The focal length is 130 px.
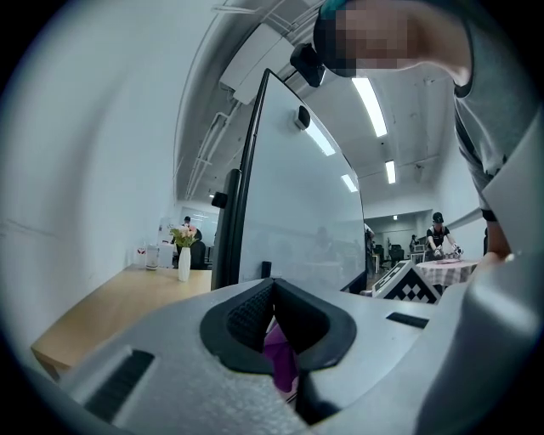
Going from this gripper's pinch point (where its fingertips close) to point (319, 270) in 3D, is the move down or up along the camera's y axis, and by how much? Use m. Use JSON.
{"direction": "down", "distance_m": 0.125}

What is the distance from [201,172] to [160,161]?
7.954 feet

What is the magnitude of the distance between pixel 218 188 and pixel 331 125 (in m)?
3.835

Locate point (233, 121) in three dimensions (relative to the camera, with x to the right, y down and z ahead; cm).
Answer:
(-87.2, -211.4, 245.0)

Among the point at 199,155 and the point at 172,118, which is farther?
the point at 199,155

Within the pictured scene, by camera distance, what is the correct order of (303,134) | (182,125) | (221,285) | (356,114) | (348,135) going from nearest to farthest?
(221,285)
(303,134)
(182,125)
(356,114)
(348,135)

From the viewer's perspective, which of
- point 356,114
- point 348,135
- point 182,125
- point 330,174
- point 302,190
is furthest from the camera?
point 348,135

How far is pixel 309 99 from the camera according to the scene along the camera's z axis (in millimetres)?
1784

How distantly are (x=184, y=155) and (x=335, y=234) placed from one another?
3857 mm

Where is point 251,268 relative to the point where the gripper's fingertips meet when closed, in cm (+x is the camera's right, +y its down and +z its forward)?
(-4.5, 4.4, 10.6)

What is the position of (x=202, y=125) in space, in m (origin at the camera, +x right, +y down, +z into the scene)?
(-1.509, -1.950, 2.258)

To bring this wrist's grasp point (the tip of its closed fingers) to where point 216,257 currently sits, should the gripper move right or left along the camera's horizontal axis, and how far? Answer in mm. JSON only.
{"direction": "left", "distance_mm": 94}

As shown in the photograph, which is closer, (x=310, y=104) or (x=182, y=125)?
(x=182, y=125)

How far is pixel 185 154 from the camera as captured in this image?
2.862m

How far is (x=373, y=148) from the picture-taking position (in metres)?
2.553

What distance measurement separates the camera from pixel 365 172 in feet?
11.919

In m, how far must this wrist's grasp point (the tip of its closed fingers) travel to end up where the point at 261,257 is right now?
0.131

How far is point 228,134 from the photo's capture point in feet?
9.379

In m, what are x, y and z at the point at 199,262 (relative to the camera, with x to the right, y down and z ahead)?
(-0.870, 0.581, 1.362)

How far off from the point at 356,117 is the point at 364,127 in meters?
0.354

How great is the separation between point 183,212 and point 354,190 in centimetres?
445.8

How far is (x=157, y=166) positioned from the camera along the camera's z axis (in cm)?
100.0

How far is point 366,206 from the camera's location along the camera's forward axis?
437.7 cm

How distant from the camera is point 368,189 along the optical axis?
14.221 ft

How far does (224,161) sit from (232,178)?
13.560 ft

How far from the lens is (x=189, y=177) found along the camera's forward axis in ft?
11.960

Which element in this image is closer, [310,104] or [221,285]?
[221,285]
